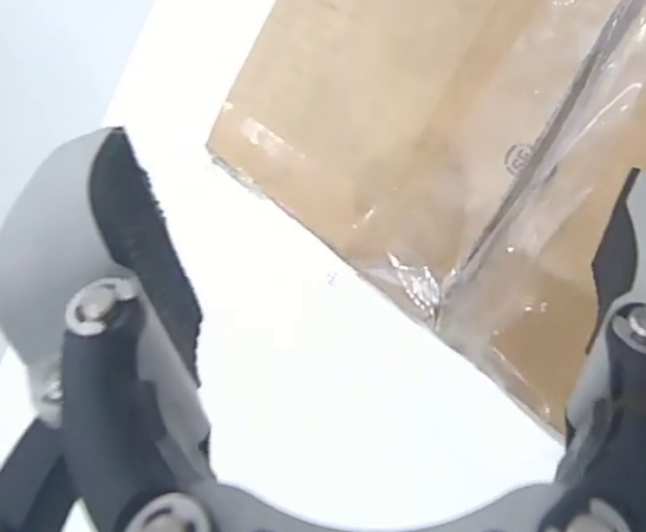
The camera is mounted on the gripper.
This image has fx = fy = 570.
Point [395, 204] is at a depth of 182 millimetres.
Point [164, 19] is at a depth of 472 millimetres.
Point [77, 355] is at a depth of 83 millimetres.
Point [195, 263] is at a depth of 459 millimetres.
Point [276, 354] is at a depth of 419 millimetres.
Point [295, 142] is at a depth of 203 millimetres.
